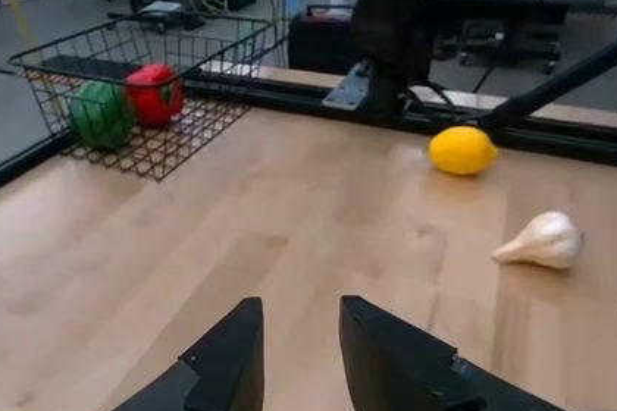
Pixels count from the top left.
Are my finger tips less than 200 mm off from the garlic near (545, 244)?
No
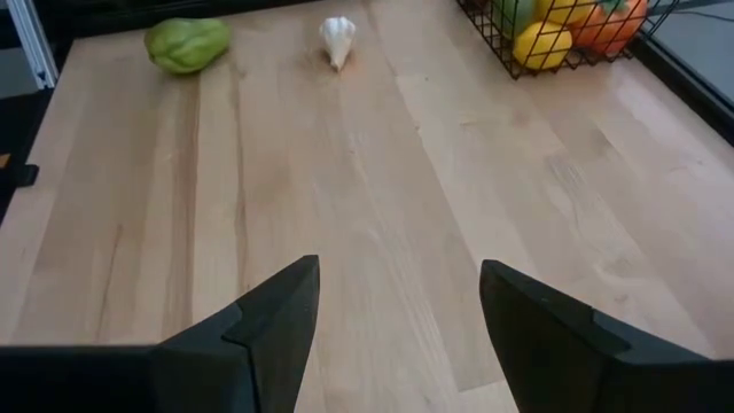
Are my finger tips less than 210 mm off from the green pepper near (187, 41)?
No
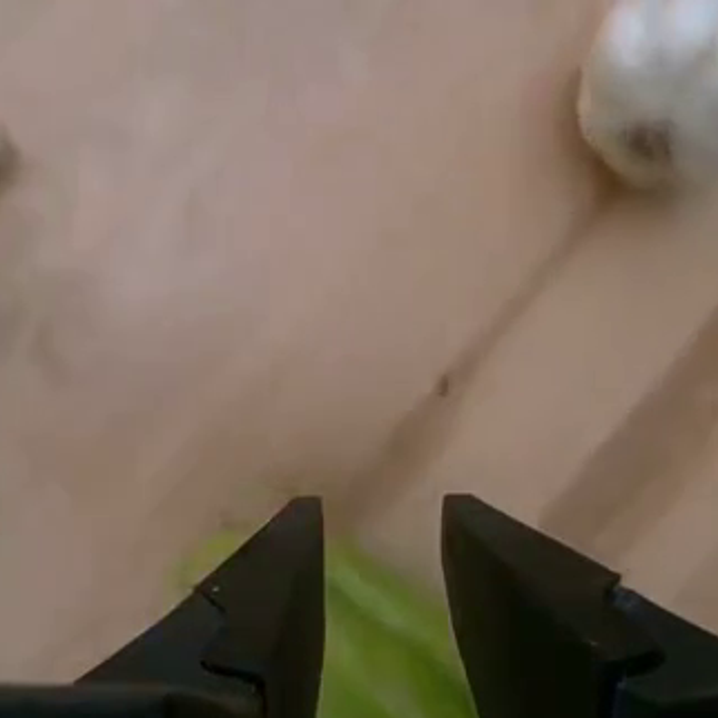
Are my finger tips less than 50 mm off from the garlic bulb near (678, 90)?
No
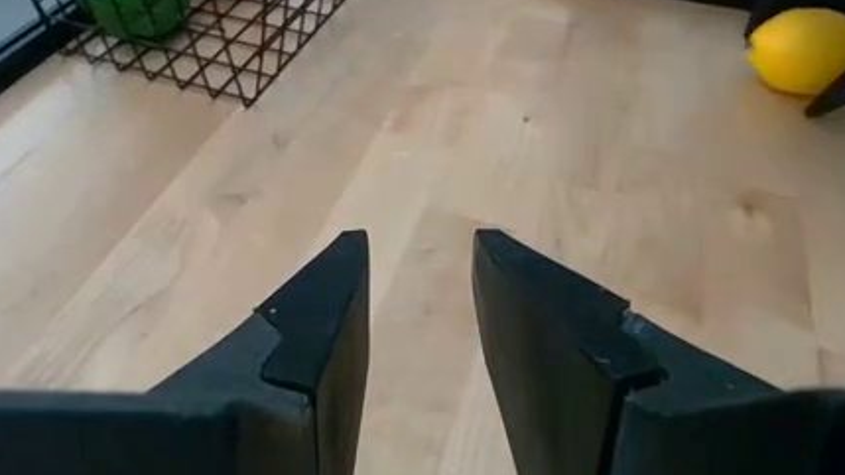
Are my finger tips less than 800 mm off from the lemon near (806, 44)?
Yes
